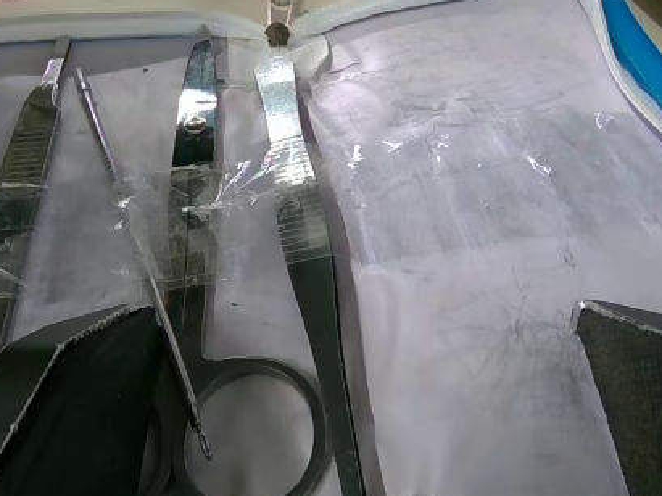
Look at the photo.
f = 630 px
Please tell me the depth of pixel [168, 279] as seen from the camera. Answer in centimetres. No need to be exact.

Somewhere near 11 centimetres.

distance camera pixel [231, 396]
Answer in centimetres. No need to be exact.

Roughly 10 centimetres.

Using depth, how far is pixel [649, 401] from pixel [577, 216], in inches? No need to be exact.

I'd say 2 inches.

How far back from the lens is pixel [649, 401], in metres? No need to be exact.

0.08 metres.

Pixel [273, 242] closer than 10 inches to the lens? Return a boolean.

true

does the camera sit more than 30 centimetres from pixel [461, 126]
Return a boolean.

false

